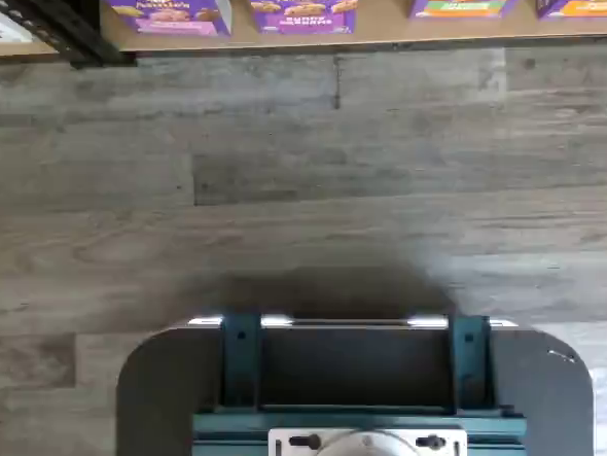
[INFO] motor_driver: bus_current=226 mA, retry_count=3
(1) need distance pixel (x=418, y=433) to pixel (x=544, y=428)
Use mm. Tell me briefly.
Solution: It comes to 172 mm.
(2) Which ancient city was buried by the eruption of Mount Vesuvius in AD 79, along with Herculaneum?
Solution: Pompeii
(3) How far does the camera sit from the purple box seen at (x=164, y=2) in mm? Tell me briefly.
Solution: Maybe 775 mm.
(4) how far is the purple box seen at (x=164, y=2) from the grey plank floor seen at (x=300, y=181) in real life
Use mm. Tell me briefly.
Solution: It's about 339 mm.
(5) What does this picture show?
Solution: It looks down on a wood-look plank floor, with colourful packages on a shelf along the top edge and a dark rounded platform carrying teal metal parts at the bottom.
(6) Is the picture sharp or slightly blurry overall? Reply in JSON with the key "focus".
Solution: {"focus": "slightly blurry"}
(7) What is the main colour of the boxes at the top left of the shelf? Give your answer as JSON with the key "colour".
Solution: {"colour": "purple"}
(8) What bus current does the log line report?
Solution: The log line reports a bus current of 226 mA.
